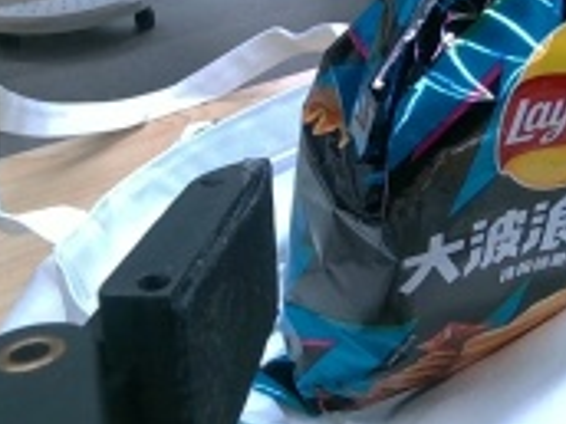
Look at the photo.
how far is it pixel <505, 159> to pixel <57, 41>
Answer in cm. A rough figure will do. Estimated: 195 cm.
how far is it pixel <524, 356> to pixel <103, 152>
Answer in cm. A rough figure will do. Estimated: 32 cm.
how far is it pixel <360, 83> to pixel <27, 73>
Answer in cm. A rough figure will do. Estimated: 179 cm.
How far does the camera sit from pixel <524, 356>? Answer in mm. Roughly 265 mm from the viewpoint.
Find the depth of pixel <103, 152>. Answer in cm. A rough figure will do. I'd say 49 cm.
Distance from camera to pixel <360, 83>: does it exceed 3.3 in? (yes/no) yes
